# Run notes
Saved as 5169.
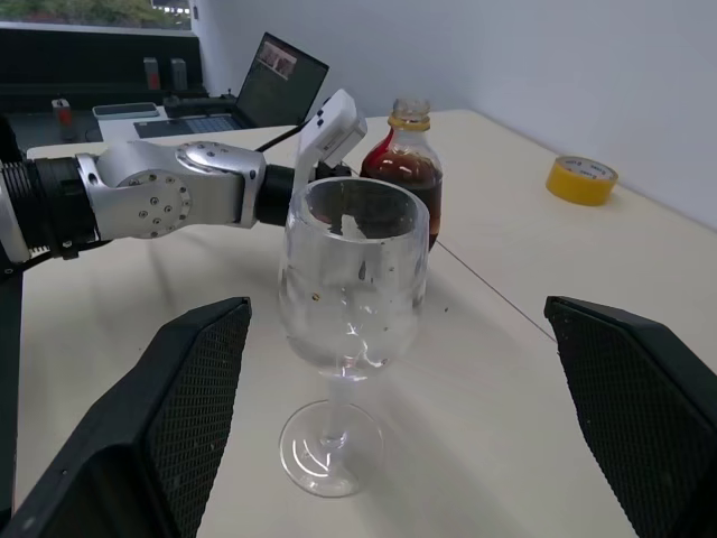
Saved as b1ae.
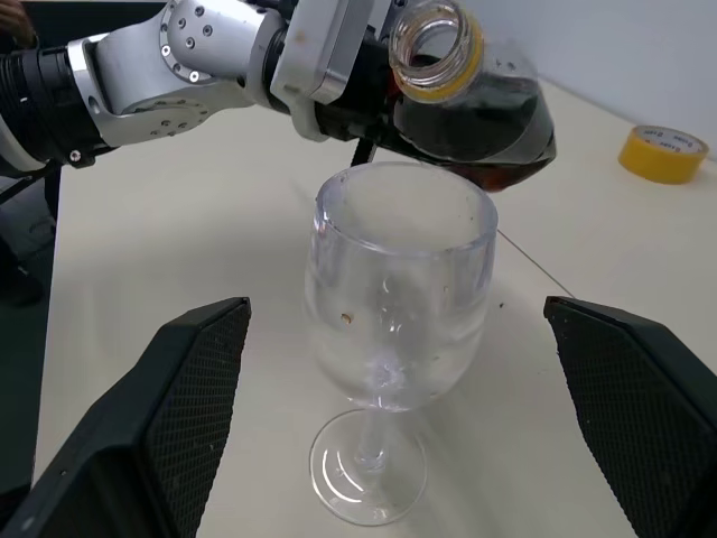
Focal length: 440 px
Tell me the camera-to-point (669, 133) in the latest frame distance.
0.554 m.
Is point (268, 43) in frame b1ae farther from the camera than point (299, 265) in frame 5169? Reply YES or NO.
YES.
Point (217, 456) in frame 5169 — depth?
0.080 m.
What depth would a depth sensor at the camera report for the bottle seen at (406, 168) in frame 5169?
0.324 m.
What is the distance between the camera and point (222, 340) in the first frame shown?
0.084 m.
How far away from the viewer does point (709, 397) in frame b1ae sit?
0.061 m.
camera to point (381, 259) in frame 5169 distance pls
0.172 m.
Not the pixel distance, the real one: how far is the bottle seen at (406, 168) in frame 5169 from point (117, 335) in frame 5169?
0.251 m.
